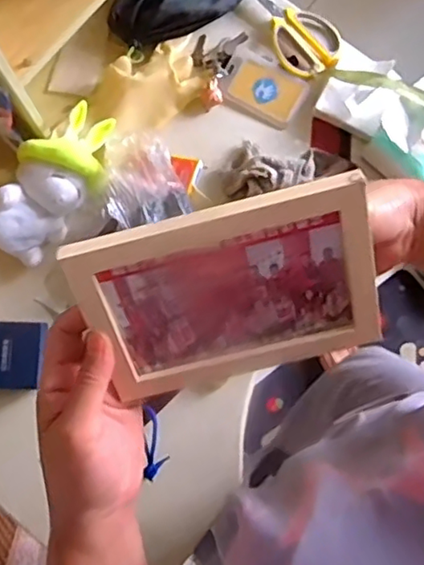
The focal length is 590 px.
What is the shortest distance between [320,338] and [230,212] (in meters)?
0.110

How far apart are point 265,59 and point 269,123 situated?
3.39 inches

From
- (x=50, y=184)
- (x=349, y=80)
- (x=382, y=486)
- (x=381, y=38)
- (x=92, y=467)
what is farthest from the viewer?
(x=381, y=38)

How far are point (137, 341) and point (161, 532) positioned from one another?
46.7cm

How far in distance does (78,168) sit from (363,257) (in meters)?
0.420

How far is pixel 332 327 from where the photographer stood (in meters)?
0.380

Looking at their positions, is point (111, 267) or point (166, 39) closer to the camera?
point (111, 267)

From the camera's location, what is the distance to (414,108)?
0.740 m

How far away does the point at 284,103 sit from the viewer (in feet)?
2.569

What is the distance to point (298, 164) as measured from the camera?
704mm

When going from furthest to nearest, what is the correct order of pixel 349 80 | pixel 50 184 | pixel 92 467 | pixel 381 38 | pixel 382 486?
pixel 381 38 > pixel 349 80 > pixel 50 184 > pixel 92 467 > pixel 382 486

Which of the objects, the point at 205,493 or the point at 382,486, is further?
the point at 205,493

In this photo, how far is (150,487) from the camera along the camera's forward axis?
0.763 meters

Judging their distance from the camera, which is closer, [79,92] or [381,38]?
[79,92]

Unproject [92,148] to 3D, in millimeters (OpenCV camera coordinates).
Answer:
(-149, -169, 726)

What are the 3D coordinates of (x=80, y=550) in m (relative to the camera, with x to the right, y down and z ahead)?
(-0.078, 0.157, 0.367)

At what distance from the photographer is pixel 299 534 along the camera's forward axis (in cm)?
30.8

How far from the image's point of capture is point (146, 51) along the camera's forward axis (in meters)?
0.774

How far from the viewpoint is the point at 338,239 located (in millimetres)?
338

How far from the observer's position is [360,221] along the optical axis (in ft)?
1.082

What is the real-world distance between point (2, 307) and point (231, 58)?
450 millimetres

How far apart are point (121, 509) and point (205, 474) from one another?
1.436 ft

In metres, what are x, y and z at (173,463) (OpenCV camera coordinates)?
(-0.050, 0.229, 0.789)
